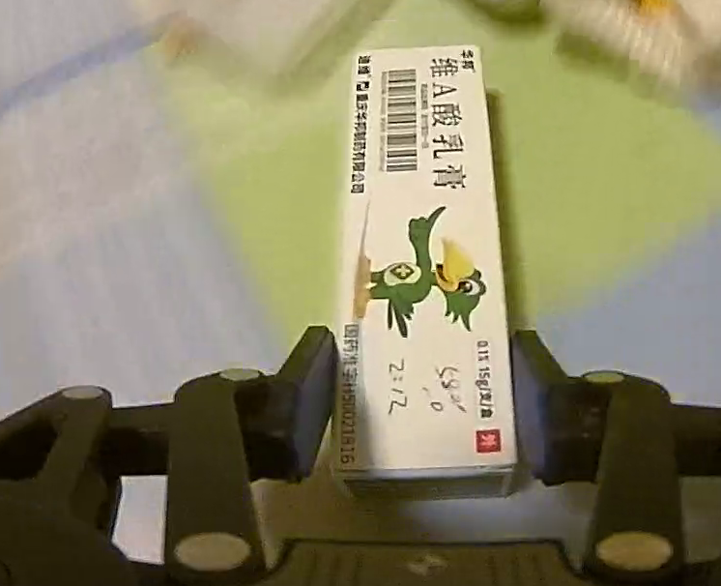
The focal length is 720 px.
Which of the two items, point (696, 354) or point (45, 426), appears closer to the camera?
point (45, 426)

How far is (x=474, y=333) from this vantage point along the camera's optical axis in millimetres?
151

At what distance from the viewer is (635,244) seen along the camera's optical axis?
0.652 ft

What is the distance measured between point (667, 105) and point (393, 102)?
0.10 meters

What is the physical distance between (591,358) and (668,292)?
3.1 centimetres

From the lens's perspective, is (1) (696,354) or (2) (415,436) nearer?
(2) (415,436)

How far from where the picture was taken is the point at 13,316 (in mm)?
210

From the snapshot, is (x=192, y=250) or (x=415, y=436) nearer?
(x=415, y=436)

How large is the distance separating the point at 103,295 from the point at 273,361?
5.8 cm

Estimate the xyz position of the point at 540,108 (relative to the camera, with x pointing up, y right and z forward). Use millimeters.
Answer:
(60, 59, 226)

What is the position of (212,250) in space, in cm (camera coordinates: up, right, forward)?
(1.2, -4.4, 21.3)

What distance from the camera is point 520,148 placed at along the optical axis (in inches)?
8.63

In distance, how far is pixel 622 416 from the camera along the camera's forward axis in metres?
0.09

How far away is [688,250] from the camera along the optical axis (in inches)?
7.68

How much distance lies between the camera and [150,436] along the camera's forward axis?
9.9 centimetres

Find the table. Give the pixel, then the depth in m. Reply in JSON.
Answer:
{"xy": [10, 138], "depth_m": 0.244}

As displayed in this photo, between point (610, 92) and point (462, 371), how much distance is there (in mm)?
130

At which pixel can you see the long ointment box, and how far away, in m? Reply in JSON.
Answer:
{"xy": [427, 254], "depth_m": 0.162}

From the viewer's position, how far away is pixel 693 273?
0.19 m
